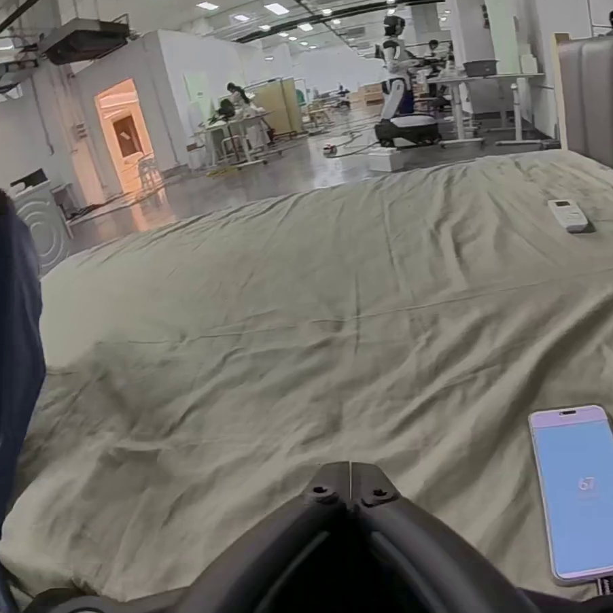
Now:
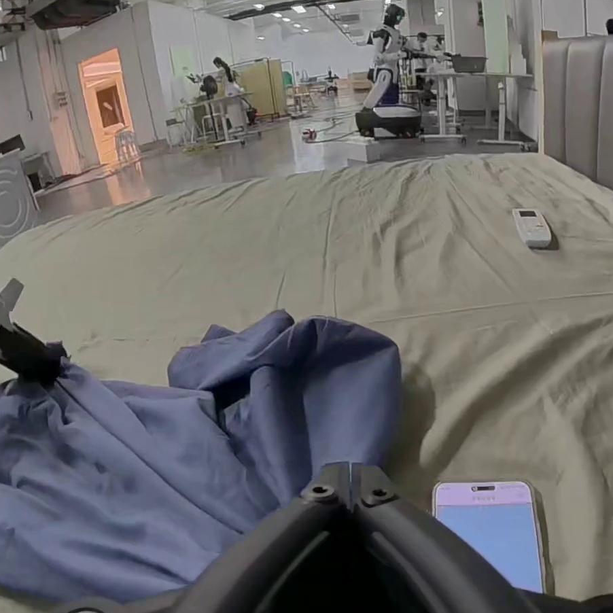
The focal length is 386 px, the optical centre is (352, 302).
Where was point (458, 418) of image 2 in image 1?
[535, 366]
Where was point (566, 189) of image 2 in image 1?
[593, 179]
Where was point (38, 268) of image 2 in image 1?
[101, 283]
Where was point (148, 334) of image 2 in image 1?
[239, 329]
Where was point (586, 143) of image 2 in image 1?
[607, 137]
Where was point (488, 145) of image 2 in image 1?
[507, 145]
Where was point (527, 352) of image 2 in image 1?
[582, 313]
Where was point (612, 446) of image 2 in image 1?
out of view
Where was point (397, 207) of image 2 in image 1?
[445, 207]
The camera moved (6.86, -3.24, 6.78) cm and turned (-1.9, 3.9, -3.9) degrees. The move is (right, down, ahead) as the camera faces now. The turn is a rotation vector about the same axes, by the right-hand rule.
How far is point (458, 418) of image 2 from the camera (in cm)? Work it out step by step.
Match in image 1: (535, 366)
Lens distortion: too large to triangulate
Depth: about 30.2 cm
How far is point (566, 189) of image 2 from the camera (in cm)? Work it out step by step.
Match in image 1: (593, 179)
Lens distortion: too large to triangulate
Depth: about 70.0 cm
